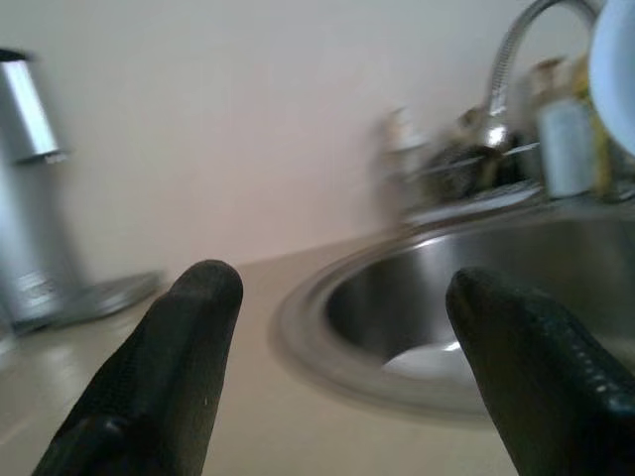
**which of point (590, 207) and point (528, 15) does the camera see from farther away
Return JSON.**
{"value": "point (590, 207)"}

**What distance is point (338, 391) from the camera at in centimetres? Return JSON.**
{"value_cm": 23.7}

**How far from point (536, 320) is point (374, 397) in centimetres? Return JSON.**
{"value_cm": 16.8}

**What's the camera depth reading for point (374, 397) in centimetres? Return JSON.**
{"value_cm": 22.1}

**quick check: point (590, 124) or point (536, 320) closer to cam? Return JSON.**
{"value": "point (536, 320)"}

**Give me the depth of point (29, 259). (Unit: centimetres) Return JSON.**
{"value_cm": 59.6}

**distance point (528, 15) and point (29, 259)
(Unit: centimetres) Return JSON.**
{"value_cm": 72.1}

